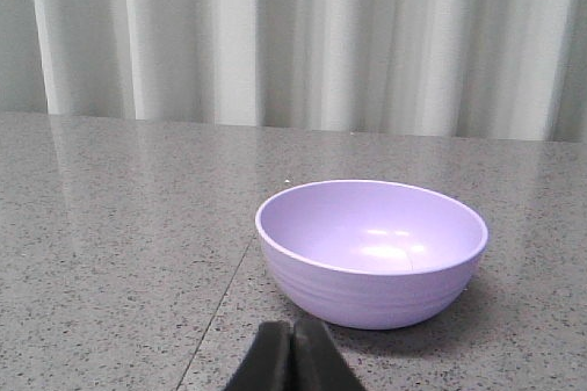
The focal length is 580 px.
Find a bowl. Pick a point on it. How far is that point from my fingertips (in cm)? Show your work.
Where the fingertips would meet: pixel (291, 364), depth ≈ 12.0 cm
Bowl: pixel (369, 254), depth ≈ 38.7 cm
Forward = object depth − fingertip depth = 38.7 − 12.0 = 26.7 cm
Right of the fingertips ≈ 5.3 cm
Down from the fingertips ≈ -0.7 cm
Straight-line distance = √(forward² + right² + down²) = √(26.7² + 5.3² + (-0.7)²) = 27.2 cm
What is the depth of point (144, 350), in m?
0.315
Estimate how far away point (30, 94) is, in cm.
83.7
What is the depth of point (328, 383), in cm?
9.0
